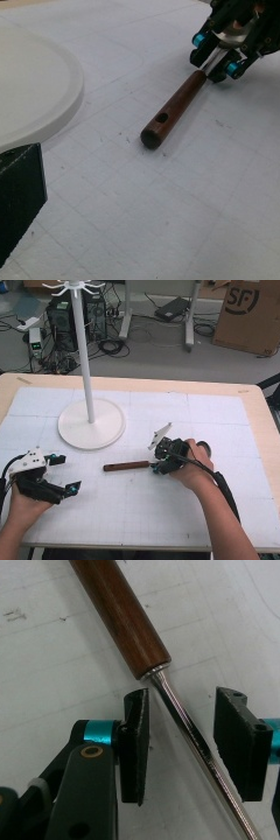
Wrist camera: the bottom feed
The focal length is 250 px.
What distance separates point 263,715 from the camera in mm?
112

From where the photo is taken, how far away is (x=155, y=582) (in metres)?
0.12

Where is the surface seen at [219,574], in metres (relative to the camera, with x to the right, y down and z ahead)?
(0.039, -0.061, 0.120)

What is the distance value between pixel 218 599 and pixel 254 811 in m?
0.10

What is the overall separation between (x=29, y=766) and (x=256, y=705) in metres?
0.10

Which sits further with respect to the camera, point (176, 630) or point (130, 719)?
point (176, 630)

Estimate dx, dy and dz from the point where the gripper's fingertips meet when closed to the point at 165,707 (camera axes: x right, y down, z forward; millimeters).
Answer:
(-5, -3, 0)

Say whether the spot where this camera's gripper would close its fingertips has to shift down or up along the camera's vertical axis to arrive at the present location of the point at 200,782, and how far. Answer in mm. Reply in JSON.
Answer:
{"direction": "down", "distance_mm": 29}

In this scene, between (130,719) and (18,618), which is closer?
(130,719)

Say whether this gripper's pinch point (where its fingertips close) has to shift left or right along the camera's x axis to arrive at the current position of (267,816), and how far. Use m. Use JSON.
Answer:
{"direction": "right", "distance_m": 0.040}

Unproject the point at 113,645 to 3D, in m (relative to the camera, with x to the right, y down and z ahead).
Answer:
(-0.011, -0.024, 0.113)

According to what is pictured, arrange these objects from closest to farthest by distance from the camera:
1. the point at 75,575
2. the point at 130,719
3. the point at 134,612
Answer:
the point at 130,719
the point at 134,612
the point at 75,575

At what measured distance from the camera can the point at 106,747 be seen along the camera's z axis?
0.228ft

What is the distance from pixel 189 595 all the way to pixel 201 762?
7.6 centimetres

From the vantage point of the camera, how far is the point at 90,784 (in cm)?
5.7

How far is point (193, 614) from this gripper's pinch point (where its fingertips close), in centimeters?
4.7

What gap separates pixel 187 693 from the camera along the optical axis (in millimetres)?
112

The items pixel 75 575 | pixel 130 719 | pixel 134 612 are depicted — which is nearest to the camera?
pixel 130 719

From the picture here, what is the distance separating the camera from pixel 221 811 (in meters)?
0.11

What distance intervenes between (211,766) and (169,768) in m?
0.02

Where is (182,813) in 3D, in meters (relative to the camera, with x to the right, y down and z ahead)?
(0.018, 0.048, 0.105)

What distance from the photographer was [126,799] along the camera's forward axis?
0.235ft

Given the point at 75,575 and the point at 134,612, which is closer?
the point at 134,612

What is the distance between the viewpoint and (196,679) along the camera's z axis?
4.46 inches

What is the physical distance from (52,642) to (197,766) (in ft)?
0.27

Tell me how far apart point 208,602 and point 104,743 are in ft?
0.28

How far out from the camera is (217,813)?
106mm
